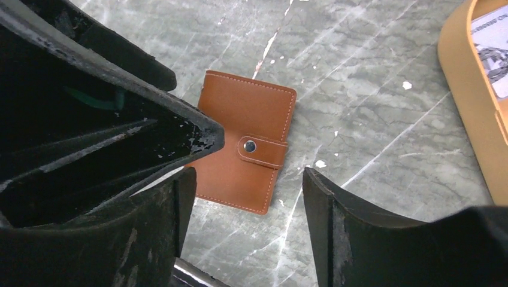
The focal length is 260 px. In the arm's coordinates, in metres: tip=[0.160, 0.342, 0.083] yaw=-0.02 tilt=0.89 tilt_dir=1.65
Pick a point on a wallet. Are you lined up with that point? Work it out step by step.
Wallet: at (247, 104)
Where the gripper would land, going straight down: (261, 166)
Gap right in the image ≈ -0.011 m
Gap up in the image ≈ 0.050 m
Image right, in the arm's axes = (cos(yaw), sin(yaw)) = (cos(-0.02), sin(-0.02)) = (1.000, -0.020)
Image up, in the arm's axes = (-sin(yaw), cos(yaw)) = (0.020, 1.000)
Move = gap right * image right + gap up * image up = -0.011 * (1.000, -0.020) + 0.050 * (0.020, 1.000) = (-0.010, 0.050) m
Goal = tip + move = (0.160, 0.342) + (-0.010, 0.050) = (0.150, 0.392) m
Length of the move = sqrt((-0.010)^2 + 0.050^2) = 0.051 m
Lined up (within 0.02 m)? 0.051 >= 0.02, so no
